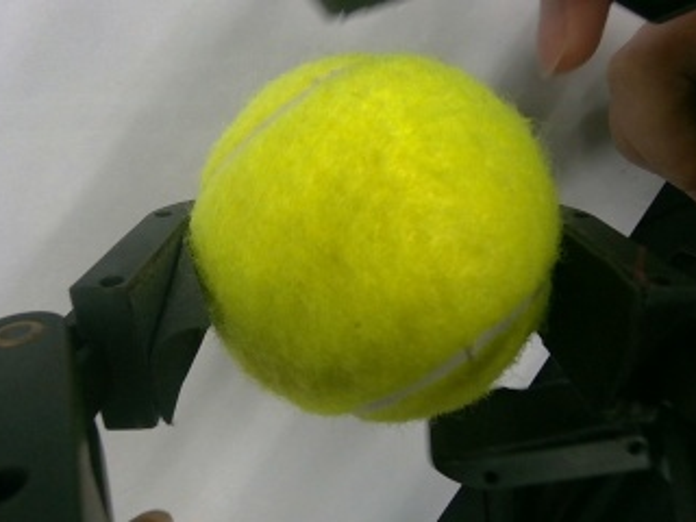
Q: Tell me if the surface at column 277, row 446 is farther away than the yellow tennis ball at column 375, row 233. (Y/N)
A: Y.
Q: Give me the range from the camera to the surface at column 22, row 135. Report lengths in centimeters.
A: 13.6 cm.
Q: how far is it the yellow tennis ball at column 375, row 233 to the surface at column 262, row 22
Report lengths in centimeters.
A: 11.3 cm.
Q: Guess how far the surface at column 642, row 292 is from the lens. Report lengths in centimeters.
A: 7.0 cm.
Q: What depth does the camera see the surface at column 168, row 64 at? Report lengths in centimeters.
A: 14.2 cm.
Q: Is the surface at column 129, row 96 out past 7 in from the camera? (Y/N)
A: N.
